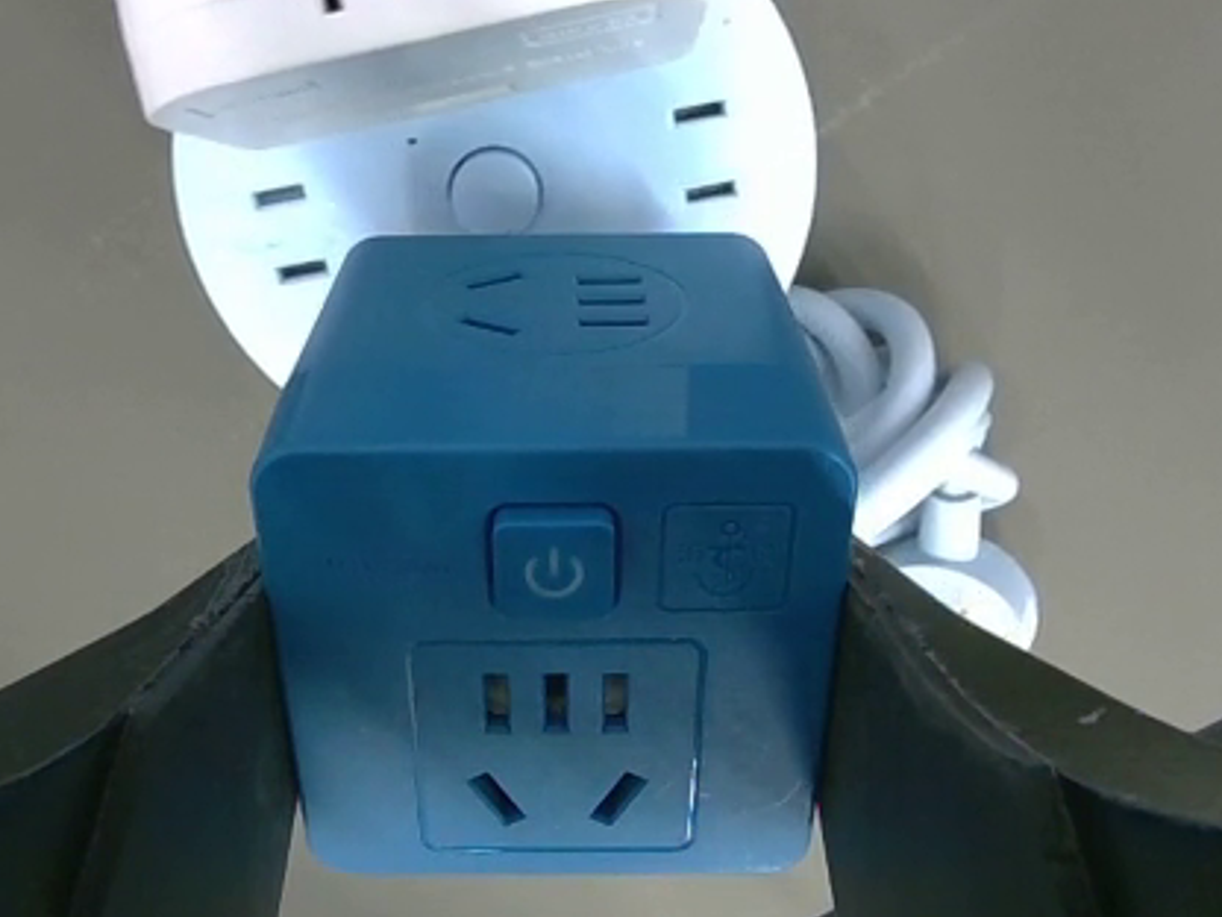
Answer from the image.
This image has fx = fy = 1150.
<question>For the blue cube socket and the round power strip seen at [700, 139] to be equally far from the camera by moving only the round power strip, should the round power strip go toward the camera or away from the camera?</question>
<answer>toward the camera</answer>
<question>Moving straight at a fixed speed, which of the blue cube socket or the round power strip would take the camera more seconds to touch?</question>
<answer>the round power strip</answer>
